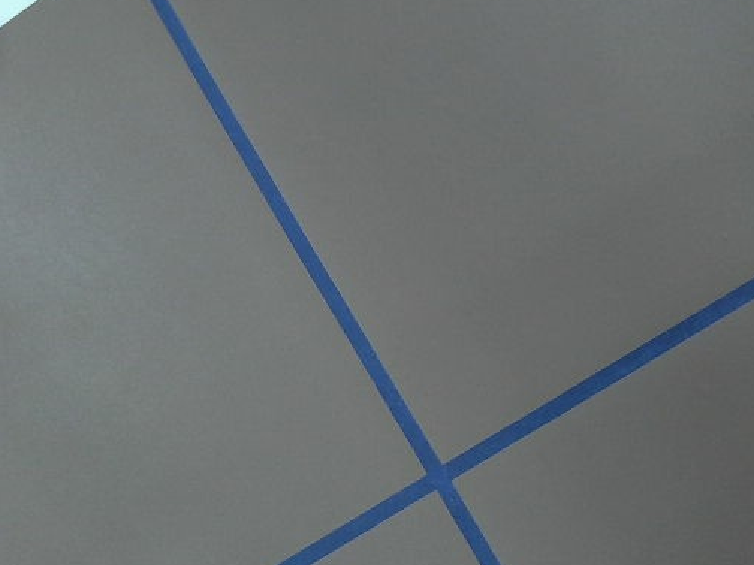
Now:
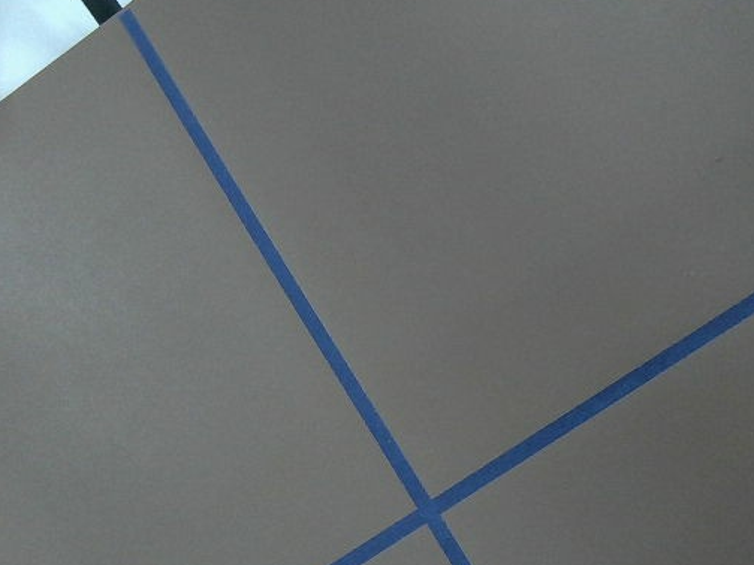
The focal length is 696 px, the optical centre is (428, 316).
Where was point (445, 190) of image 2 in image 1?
[465, 140]
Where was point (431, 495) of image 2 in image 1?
[442, 461]
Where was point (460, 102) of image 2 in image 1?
[483, 46]
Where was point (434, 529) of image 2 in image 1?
[444, 496]
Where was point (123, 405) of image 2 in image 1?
[119, 360]
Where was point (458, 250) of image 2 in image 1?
[477, 204]
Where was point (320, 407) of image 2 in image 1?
[328, 366]
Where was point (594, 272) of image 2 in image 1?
[621, 231]
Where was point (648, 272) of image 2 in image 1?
[678, 233]
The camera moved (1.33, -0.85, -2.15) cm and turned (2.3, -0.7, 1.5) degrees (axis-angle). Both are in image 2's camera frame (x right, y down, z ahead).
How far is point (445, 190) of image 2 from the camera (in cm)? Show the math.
Match in image 1: (465, 140)
Lens distortion: small
With the camera's turn undone = (465, 140) rotated by (-2.3, 0.7, -1.5) degrees = (469, 168)
Parallax in x = 469 − 445 = 24 px
Pixels from centre = 469 − 428 = 41 px
Depth = (focal length × move right − pixels from centre × move ahead) ÷ parallax = (696 × 1.33 − 41 × (-2.15)) ÷ 24 = (925.68 − (-88.15)) ÷ 24 = 1013.83 ÷ 24 = 42.2 cm
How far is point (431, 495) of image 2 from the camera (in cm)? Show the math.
Match in image 1: (442, 461)
Lens distortion: small
With the camera's turn undone = (442, 461) rotated by (-2.3, 0.7, -1.5) degrees = (455, 490)
Parallax in x = 455 − 431 = 24 px
Pixels from centre = 455 − 428 = 27 px
Depth = (focal length × move right − pixels from centre × move ahead) ÷ parallax = (696 × 1.33 − 27 × (-2.15)) ÷ 24 = (925.68 − (-58.05)) ÷ 24 = 983.73 ÷ 24 = 41.0 cm
